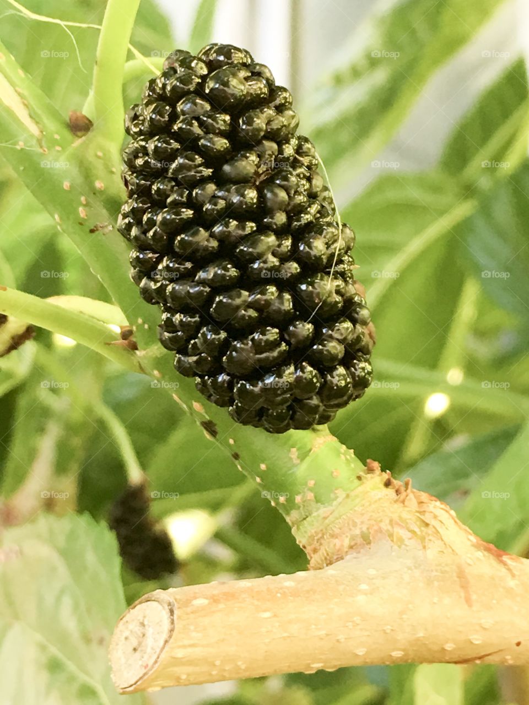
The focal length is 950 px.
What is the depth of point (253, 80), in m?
0.065
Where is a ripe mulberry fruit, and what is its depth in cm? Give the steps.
Position in the image: (242, 244)
Opposite edges: (178, 52), (305, 427)
Size in the image = √((305 - 178)² + (427 - 52)²) = 396 px
True size ≈ 2.7 cm
Distance from the camera = focal length · true size / size in the image = 950 · 2.7 / 396 = 6.5 cm
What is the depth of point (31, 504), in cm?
7.9
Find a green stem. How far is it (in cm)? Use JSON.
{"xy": [121, 443], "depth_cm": 7.9}
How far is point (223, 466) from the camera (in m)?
0.078
